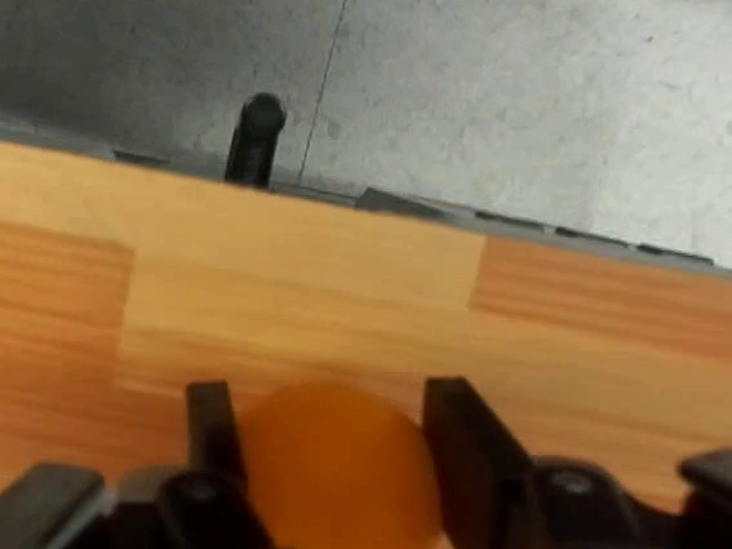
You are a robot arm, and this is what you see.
Q: Give me the direct distance from pixel (640, 373) to pixel (226, 78). Report lengths in millimetres. Leave out the unit.
A: 629
Q: Which is farther out, pixel (48, 279) or pixel (467, 62)?
A: pixel (467, 62)
Q: Given pixel (26, 326) and pixel (226, 78), return the one closer to the camera.
A: pixel (26, 326)
